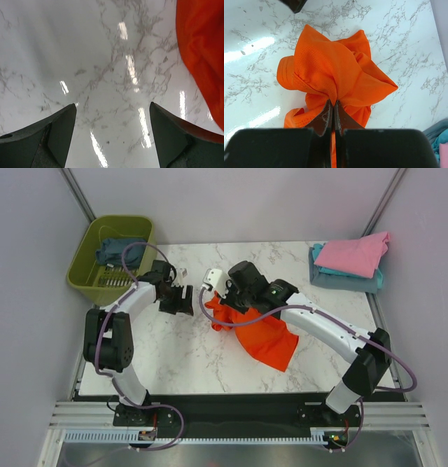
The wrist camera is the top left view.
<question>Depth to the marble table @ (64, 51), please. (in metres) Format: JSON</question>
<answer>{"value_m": 0.17}</answer>
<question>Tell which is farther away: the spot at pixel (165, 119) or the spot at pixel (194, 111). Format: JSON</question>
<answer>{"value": "spot at pixel (194, 111)"}</answer>
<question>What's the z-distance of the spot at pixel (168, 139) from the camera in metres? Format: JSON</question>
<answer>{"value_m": 0.10}</answer>
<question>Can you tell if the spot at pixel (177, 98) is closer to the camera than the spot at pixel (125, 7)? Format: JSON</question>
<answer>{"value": false}</answer>
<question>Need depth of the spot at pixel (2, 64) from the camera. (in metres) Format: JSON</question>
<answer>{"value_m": 0.16}</answer>
